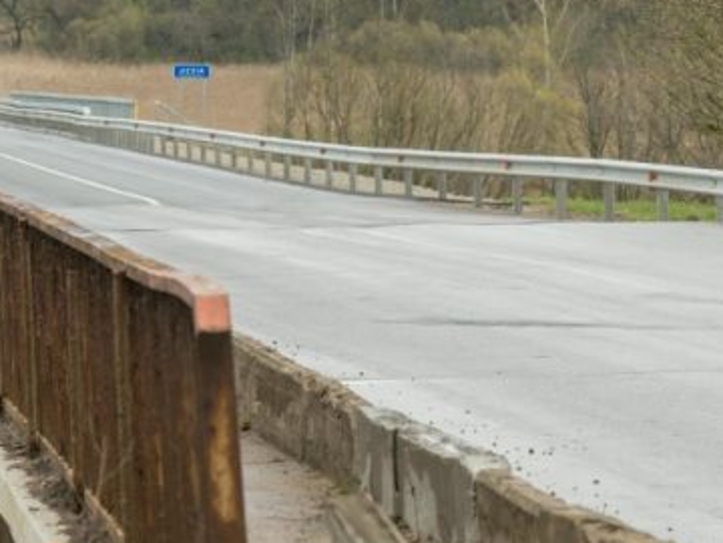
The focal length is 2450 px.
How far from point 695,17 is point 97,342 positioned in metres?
30.9

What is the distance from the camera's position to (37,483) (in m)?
10.7

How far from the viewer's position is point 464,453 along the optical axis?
341 inches

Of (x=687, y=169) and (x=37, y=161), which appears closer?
(x=687, y=169)

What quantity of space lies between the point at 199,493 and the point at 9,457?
470 cm

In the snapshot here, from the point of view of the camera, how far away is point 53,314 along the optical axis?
10463mm

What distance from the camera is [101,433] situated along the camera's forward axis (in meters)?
9.09

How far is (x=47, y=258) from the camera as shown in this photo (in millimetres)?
10772

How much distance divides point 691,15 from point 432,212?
582 centimetres

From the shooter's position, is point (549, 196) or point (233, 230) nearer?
point (233, 230)

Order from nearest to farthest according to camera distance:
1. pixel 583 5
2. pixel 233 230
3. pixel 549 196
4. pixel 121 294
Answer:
pixel 121 294 → pixel 233 230 → pixel 549 196 → pixel 583 5

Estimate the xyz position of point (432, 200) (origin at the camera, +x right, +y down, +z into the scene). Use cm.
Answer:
(123, -123, 4238)

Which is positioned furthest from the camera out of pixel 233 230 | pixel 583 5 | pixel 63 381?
pixel 583 5

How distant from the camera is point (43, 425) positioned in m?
11.2

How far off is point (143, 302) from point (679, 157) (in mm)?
42196

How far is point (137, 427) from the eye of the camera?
321 inches

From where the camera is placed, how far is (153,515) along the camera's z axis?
7.93 m

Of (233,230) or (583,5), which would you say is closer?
(233,230)

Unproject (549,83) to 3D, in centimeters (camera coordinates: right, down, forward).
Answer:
(520, -522, 6807)

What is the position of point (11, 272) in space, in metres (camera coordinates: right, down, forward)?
(-1.70, 0.01, 12.18)

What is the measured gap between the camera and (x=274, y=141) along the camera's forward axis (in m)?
51.0

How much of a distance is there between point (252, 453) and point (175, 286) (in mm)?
4679

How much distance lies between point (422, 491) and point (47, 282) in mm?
2439
